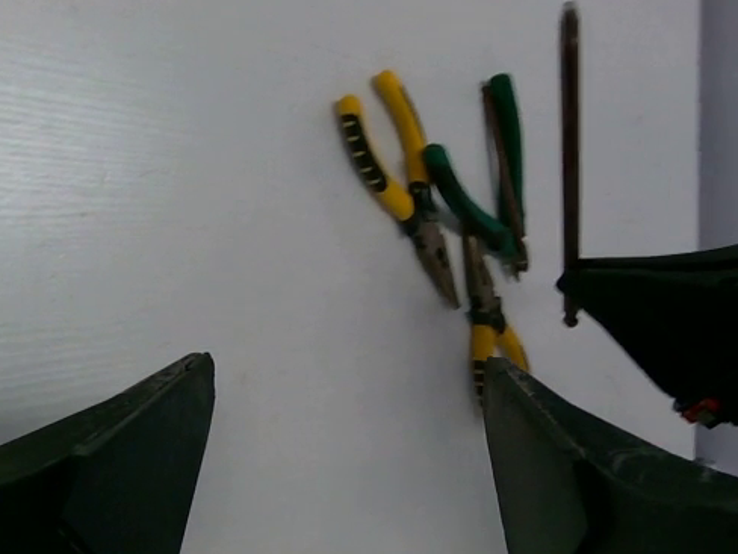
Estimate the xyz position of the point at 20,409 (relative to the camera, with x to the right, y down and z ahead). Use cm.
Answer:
(-14.7, 5.6, 24.6)

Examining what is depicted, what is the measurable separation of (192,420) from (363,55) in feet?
0.968

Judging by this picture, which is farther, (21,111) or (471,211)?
(471,211)

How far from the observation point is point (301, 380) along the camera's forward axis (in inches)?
13.49

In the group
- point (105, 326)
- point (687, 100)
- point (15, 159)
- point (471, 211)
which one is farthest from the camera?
point (687, 100)

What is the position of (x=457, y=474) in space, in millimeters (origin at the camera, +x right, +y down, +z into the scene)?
(66, 147, 437)

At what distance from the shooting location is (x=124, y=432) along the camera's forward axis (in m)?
0.096

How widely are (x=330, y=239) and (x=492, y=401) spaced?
233 mm

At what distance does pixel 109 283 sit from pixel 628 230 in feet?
1.707

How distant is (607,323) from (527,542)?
0.730ft

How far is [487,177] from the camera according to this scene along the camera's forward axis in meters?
0.455

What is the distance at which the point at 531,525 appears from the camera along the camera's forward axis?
100 mm

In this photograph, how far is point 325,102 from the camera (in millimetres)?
352

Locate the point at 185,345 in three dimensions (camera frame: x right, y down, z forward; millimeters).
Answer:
(-92, 34, 295)

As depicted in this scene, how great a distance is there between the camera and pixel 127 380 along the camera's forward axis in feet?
0.906

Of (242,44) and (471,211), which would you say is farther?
(471,211)

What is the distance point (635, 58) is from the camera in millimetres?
617

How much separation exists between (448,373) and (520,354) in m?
0.073

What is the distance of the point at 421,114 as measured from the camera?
1.332 ft

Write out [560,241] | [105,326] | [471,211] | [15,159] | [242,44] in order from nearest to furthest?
[15,159]
[105,326]
[242,44]
[471,211]
[560,241]

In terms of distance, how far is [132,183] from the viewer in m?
0.278

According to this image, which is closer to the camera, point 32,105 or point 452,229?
point 32,105

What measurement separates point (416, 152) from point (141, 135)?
6.90 inches
